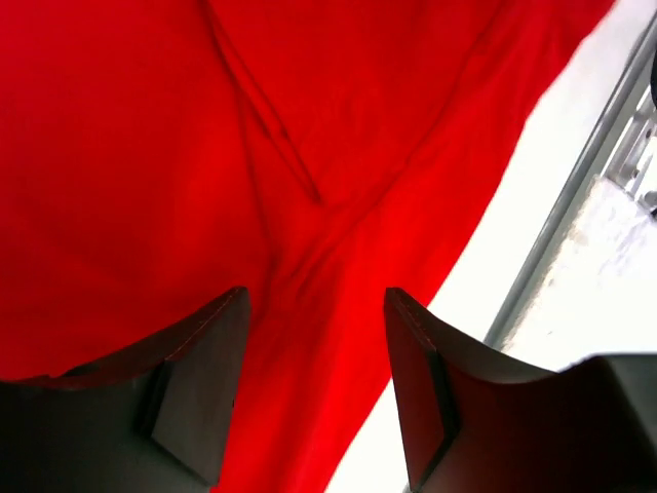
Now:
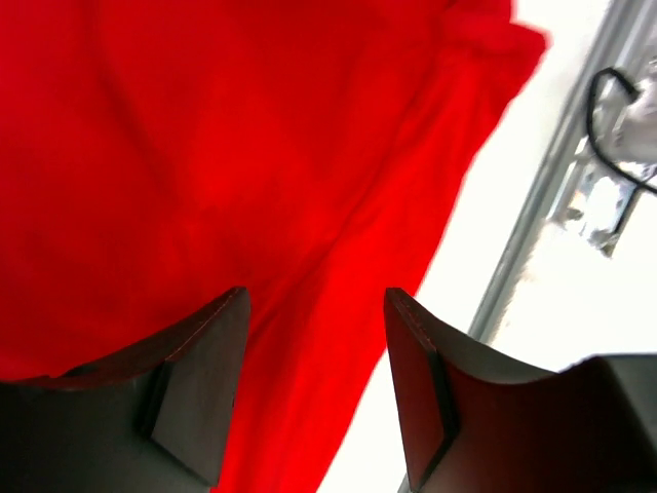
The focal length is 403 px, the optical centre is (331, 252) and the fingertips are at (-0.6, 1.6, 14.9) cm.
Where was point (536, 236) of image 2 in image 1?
[587, 194]
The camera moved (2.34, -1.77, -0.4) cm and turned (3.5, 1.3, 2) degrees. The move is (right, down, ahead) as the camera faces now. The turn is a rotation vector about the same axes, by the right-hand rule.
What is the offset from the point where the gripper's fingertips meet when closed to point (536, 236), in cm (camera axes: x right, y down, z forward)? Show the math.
Match in image 1: (587, 194)
Lens distortion: small
Without the rotation = (587, 194) rotated by (-3.5, -1.3, -2) degrees = (571, 211)
Parallax in x = 571 − 536 = 35 px
Pixels from centre = 571 − 331 = 240 px
Depth = (focal length × move right − pixels from centre × move ahead) ÷ parallax = (403 × 2.34 − 240 × (-0.4)) ÷ 35 = (943.02 − (-96)) ÷ 35 = 1039.02 ÷ 35 = 29.7 cm
Right of the camera ≈ 15.3 cm
Down from the camera ≈ -1.1 cm
Offset = (right, down, depth) − fingertips = (15.3, -1.1, 29.7) − (-0.6, 1.6, 14.9) = (15.9, -2.7, 14.8) cm
Between the fingers? no
